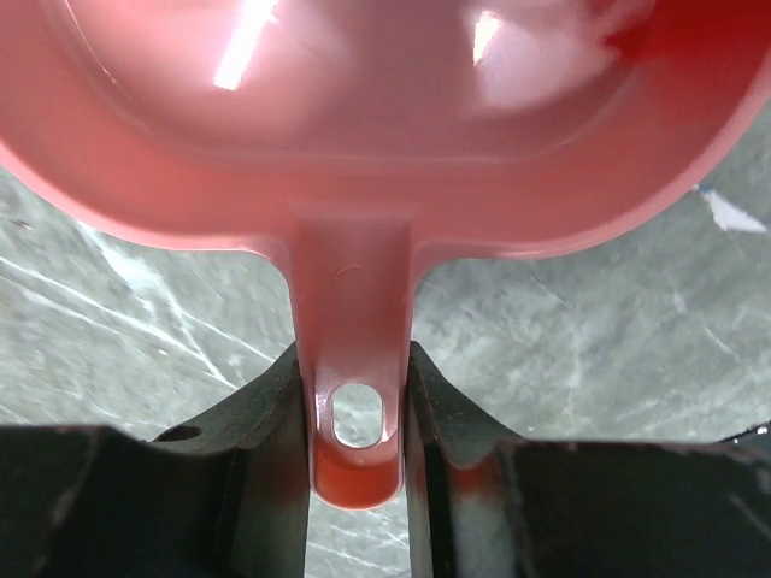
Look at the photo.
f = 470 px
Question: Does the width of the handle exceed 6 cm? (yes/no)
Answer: No

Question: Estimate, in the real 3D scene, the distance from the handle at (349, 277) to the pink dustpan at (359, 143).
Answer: 3.5 cm

